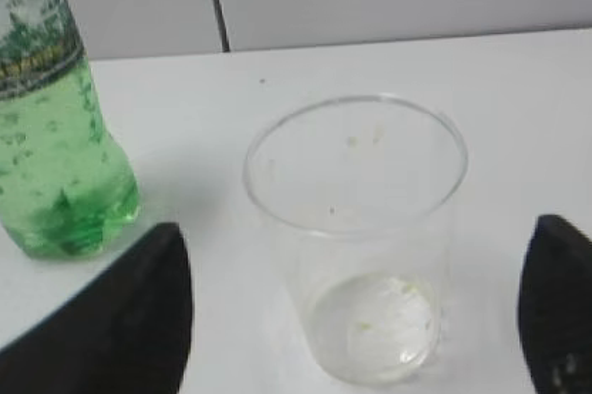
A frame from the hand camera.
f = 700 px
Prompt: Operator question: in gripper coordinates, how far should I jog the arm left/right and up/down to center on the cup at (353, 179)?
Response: right by 0.001 m, down by 0.053 m

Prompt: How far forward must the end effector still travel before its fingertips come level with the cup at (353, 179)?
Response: 0.136 m

